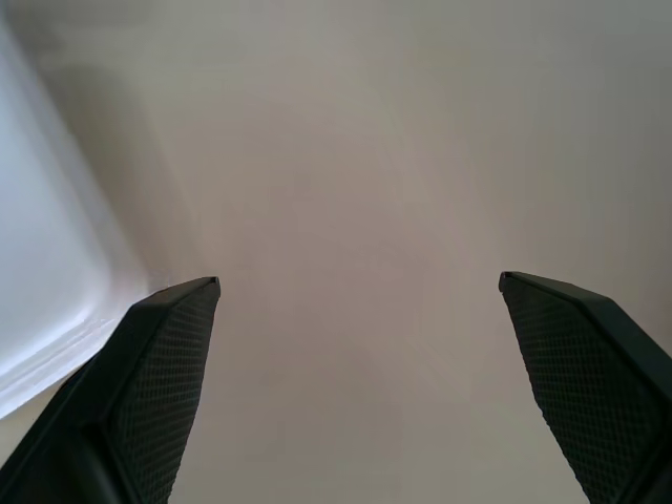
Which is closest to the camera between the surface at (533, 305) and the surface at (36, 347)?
The surface at (533, 305)
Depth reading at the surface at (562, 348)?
7.6 cm
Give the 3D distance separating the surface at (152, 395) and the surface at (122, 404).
0.8 cm
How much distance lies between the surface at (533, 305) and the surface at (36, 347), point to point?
17.6 cm
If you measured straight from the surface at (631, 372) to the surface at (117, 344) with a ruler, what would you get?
7.9 cm
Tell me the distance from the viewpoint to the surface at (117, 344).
6.5 cm
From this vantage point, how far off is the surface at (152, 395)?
6.5 cm
